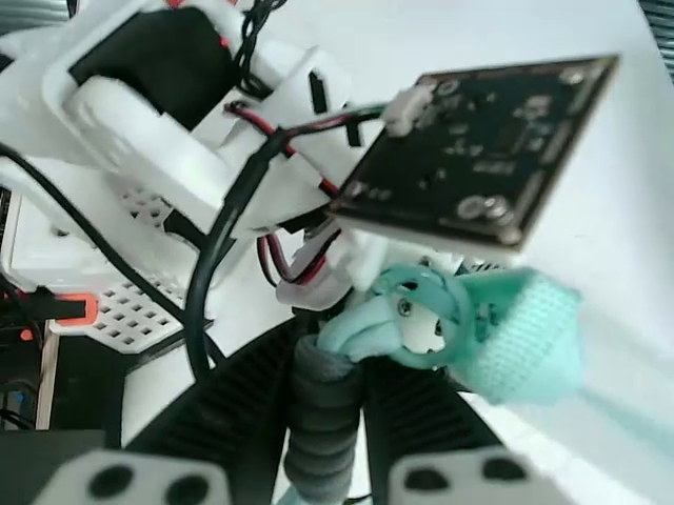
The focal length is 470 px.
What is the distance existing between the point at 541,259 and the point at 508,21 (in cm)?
24.1

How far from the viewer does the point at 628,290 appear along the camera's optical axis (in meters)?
0.41

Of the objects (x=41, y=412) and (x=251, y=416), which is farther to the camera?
(x=41, y=412)

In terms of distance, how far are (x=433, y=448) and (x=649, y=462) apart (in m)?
0.37

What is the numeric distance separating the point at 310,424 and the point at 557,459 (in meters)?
0.31

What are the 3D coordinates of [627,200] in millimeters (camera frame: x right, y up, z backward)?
(256, 48, -436)

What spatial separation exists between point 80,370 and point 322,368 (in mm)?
255

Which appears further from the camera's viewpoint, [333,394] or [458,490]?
[333,394]

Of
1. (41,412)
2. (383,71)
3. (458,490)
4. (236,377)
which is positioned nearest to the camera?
(458,490)

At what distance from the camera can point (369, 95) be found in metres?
0.39

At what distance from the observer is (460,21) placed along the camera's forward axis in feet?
1.46

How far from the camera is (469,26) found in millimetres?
445

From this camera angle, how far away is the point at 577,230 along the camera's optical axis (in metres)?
0.41

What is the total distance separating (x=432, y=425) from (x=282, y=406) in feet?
0.11

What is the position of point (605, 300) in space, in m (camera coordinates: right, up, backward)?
(0.214, -0.039, -0.395)

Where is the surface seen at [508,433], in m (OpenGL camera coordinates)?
(0.115, -0.130, -0.341)

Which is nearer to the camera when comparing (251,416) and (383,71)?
(251,416)

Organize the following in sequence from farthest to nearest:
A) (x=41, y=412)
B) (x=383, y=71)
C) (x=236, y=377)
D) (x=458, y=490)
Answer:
1. (x=383, y=71)
2. (x=41, y=412)
3. (x=236, y=377)
4. (x=458, y=490)

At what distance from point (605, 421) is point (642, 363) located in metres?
0.06

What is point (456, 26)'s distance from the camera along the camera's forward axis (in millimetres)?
440

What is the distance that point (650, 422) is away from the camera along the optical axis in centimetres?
37.2

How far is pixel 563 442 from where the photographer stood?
0.35 metres

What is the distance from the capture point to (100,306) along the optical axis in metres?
0.29
